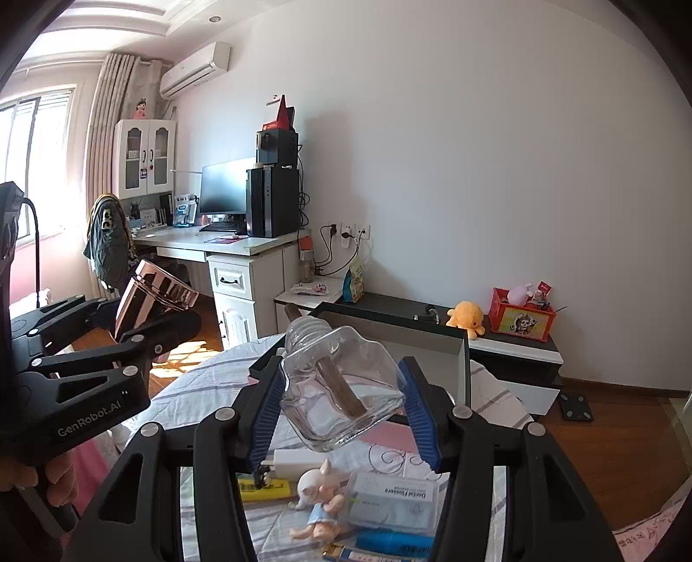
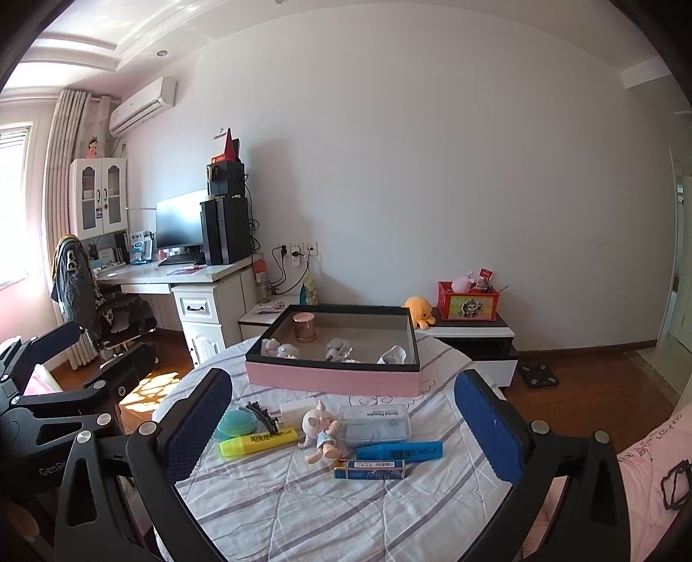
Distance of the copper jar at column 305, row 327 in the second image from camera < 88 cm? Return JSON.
{"result": true}

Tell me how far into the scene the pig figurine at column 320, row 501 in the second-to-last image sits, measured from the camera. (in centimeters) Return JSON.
{"result_cm": 18.8}

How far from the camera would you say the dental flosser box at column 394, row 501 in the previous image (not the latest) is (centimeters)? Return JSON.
{"result_cm": 18.8}

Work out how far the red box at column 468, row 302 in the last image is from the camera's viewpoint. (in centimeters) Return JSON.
{"result_cm": 133.9}

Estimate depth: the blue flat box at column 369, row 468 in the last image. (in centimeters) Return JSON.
{"result_cm": 24.9}

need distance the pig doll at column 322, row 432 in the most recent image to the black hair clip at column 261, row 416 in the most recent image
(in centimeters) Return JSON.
{"result_cm": 9.7}

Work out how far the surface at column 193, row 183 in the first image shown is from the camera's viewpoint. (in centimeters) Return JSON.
{"result_cm": 189.2}

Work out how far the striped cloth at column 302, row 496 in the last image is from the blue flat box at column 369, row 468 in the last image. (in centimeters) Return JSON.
{"result_cm": 8.2}

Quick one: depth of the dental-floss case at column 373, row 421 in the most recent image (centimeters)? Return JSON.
{"result_cm": 30.4}

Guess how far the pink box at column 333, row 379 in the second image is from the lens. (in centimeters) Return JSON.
{"result_cm": 40.2}

